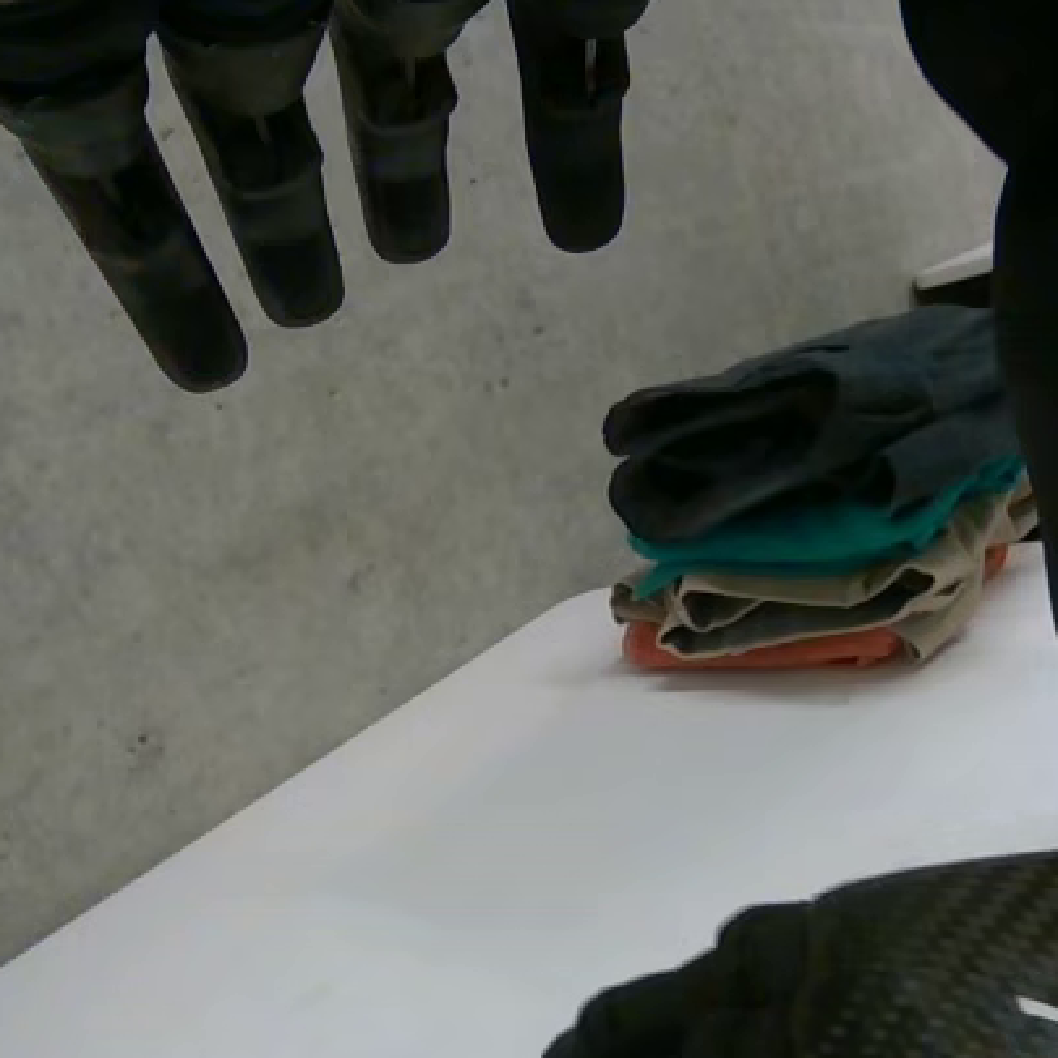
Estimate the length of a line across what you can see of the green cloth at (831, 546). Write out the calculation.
True size ≈ 3.9 cm
Edges: (823, 507), (837, 574)
Size in pixels = √((837 − 823)² + (574 − 507)²) = 68 px
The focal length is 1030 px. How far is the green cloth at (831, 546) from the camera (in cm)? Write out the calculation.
Depth = focal length × true size ÷ size in pixels = 1030 × 3.9 ÷ 68 = 59.1 cm
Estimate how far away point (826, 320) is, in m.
1.427
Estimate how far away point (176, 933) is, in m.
0.555
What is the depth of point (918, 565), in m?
0.547
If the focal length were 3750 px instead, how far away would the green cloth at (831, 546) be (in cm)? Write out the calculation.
Depth = focal length × true size ÷ size in pixels = 3750 × 3.9 ÷ 68 = 215.1 cm
